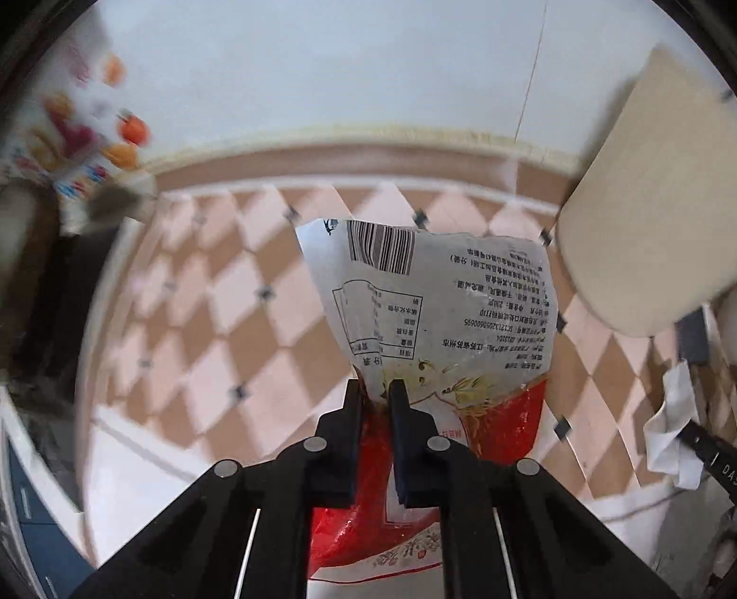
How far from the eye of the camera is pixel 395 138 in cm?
28.9

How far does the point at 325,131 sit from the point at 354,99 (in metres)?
0.055

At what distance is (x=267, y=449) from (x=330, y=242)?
0.164 meters

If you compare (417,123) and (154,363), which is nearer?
(154,363)

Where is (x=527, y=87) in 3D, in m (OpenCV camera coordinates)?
(0.157, -0.215, 0.201)

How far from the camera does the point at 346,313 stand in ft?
0.383

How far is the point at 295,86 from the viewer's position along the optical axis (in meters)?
0.248

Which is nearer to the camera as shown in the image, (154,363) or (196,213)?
(154,363)

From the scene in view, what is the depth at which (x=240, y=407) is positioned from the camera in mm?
204

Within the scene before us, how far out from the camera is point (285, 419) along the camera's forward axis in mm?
198

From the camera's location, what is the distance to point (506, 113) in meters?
0.239

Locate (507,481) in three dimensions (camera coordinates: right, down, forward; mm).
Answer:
(38, 50, 62)

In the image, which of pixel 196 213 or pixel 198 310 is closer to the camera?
pixel 198 310

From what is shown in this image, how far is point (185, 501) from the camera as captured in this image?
4.8cm

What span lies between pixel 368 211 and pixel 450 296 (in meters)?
0.178

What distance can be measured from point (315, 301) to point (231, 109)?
27.1cm

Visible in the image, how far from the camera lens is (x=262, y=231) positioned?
0.930ft
